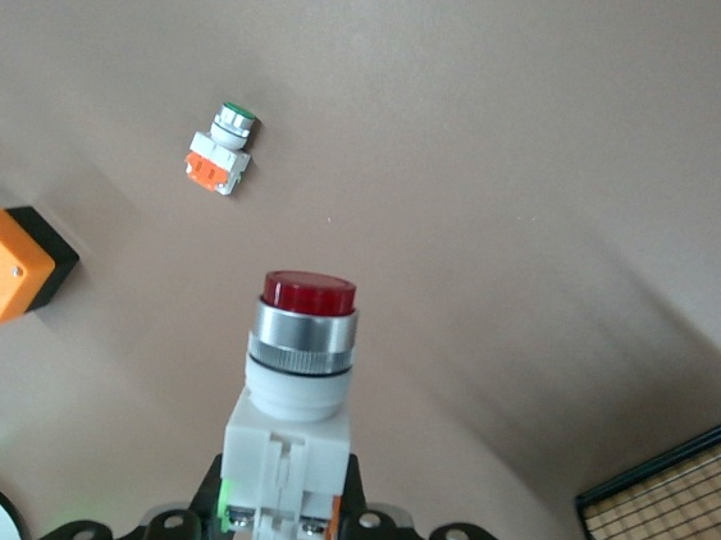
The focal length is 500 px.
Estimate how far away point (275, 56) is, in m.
0.366
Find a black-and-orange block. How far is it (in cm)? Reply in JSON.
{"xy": [5, 261], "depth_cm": 41.2}
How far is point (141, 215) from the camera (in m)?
0.437
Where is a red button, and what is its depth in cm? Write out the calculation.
Location: (292, 291)
Edges: (263, 285), (353, 300)
Span in pixels = sqrt((353 - 263)^2 + (300 - 285)^2) = 91 px
Actual span: about 2.2 cm
Depth = focal length * actual span / span in pixels = 500 * 2.2 / 91 = 12.1 cm
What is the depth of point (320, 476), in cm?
11.9
